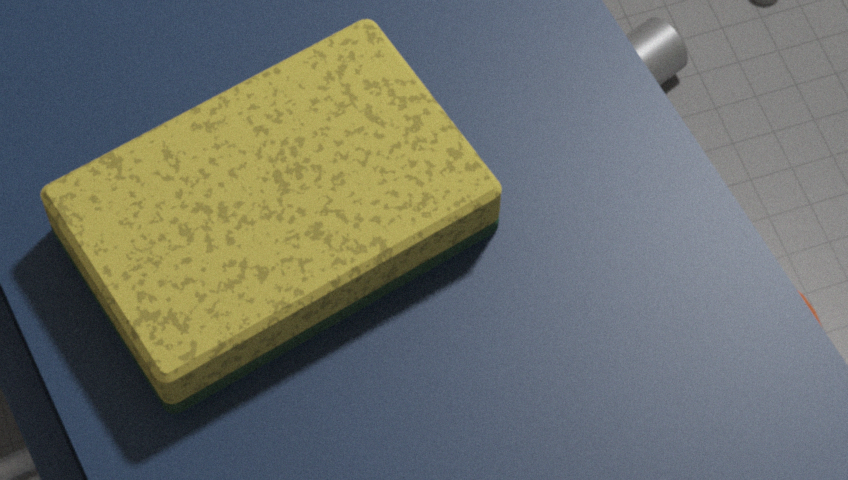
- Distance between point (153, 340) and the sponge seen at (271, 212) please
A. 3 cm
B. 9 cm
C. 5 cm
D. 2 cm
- C. 5 cm
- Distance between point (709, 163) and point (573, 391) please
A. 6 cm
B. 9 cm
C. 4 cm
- B. 9 cm
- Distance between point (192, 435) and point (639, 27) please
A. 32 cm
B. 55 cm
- B. 55 cm
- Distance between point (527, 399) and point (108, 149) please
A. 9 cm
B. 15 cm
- B. 15 cm
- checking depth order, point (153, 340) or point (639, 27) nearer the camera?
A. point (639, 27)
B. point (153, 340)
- B. point (153, 340)
